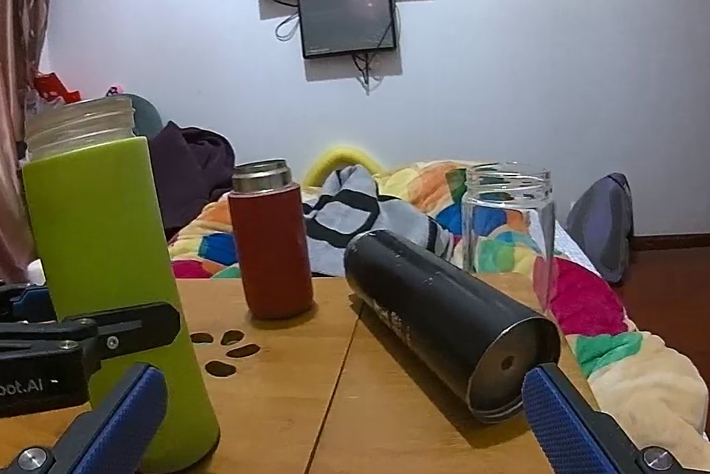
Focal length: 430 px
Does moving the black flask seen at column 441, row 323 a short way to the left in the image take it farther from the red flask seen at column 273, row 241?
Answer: no
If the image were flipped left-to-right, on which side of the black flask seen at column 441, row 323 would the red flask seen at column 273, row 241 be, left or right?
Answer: right
